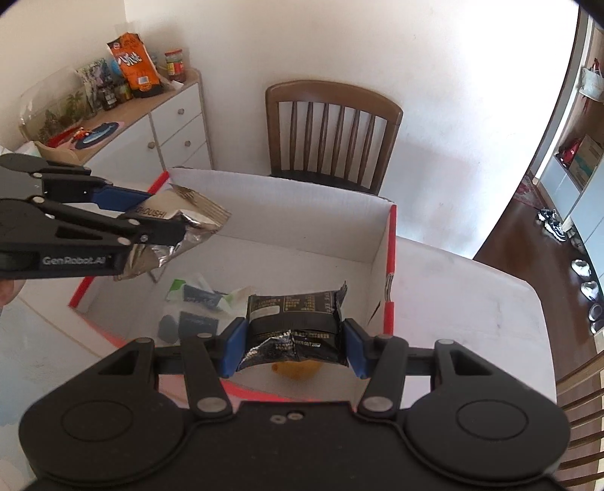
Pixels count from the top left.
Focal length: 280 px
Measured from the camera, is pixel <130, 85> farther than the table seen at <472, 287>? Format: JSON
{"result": true}
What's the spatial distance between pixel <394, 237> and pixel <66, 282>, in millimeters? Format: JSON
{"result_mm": 463}
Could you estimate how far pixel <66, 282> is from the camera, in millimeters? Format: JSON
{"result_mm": 329}
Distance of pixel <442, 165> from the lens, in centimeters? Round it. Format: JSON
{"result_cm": 91}
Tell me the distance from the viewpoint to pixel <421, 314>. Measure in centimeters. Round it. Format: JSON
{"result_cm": 32}
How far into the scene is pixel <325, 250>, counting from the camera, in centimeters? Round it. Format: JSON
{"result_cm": 36}
